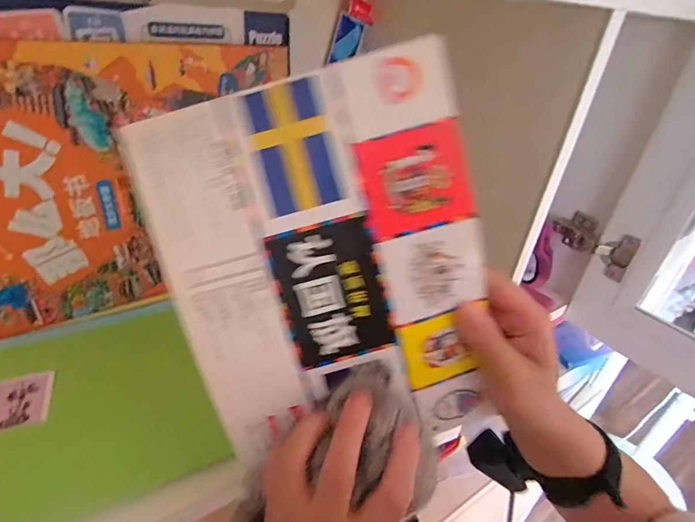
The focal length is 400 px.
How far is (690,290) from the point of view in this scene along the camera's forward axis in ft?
6.241

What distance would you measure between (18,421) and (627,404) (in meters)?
2.073

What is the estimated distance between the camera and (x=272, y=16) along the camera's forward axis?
1.410ft

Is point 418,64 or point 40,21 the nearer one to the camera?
point 418,64

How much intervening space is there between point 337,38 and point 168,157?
0.374 m

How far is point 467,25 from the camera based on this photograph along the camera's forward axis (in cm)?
39.4

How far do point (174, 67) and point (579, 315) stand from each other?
0.570 m

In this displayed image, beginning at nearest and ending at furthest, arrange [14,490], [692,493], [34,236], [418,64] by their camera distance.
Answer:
[418,64], [14,490], [34,236], [692,493]

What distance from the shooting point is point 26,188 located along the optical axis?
0.367 metres

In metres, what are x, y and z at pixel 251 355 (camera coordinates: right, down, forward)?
(-0.061, 0.059, 0.251)

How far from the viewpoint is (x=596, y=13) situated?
0.971 ft

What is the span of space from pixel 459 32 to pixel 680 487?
207.6cm

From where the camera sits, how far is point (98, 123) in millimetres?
376

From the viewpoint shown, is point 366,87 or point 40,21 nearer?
point 366,87

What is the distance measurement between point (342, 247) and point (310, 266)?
2.2 cm

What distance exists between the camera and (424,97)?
0.225m

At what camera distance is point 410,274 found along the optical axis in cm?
24.3

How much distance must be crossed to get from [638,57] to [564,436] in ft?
1.404

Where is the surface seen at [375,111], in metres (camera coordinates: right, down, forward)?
(0.015, -0.083, 0.226)

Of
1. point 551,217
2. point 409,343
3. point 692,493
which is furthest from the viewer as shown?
point 692,493

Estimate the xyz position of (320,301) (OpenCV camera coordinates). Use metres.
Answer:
(-0.017, 0.024, 0.243)

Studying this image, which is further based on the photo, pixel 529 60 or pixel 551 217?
pixel 551 217

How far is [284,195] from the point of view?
0.232 m
